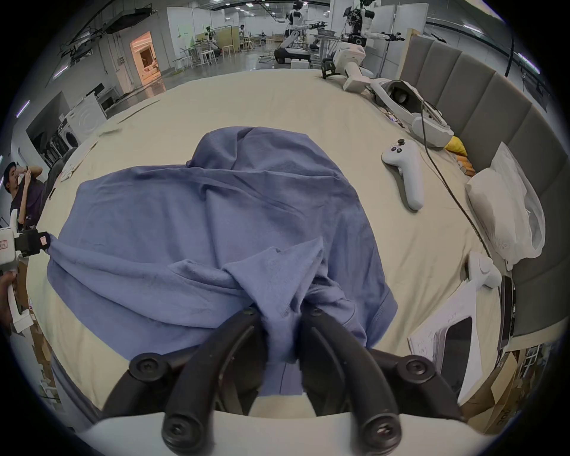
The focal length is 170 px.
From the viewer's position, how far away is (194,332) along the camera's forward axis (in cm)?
11.4

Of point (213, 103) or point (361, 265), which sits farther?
point (213, 103)

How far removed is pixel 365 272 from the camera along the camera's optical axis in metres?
0.15

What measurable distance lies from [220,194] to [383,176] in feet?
0.76

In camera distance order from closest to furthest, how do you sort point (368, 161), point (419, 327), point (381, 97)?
point (419, 327) < point (368, 161) < point (381, 97)

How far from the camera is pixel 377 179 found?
8.62 inches

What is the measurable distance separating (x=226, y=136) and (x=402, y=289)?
277 millimetres

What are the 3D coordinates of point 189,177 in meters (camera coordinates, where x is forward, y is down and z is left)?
(0.179, -0.062, 0.117)

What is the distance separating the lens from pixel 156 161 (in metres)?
0.23

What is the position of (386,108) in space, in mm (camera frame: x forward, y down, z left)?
(327, -326, -275)

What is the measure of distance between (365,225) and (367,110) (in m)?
0.36

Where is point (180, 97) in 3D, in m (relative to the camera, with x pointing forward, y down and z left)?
(0.388, -0.452, 0.359)

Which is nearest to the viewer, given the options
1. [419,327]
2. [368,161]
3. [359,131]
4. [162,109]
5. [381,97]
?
[419,327]

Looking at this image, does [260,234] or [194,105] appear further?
[194,105]

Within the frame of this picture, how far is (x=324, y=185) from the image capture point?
0.18m

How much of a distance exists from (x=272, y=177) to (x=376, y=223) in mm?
134

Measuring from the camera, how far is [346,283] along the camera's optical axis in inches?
5.61

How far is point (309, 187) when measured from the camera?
0.579ft

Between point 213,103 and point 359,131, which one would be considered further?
point 213,103

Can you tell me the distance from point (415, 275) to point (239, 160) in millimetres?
254

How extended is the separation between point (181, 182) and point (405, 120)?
470 millimetres

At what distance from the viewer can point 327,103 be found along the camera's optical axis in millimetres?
327

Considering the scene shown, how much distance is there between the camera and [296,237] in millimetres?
162
